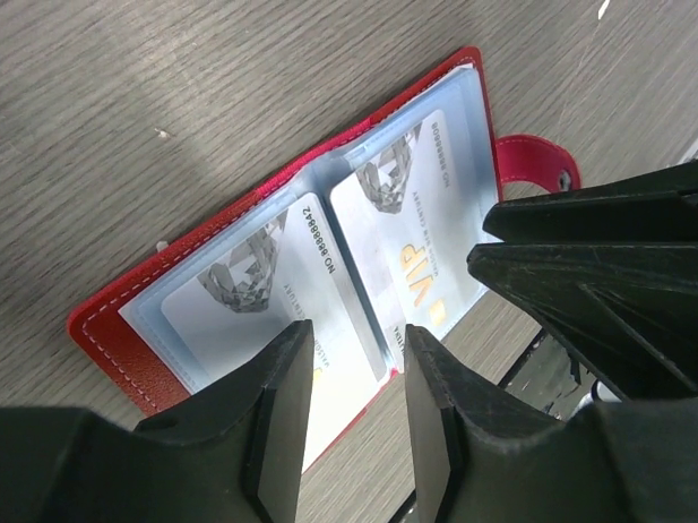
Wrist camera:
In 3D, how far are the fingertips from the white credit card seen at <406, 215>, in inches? 1.8 inches
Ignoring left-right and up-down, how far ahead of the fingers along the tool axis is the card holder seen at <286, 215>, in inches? 0.8 inches
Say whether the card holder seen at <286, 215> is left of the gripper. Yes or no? yes
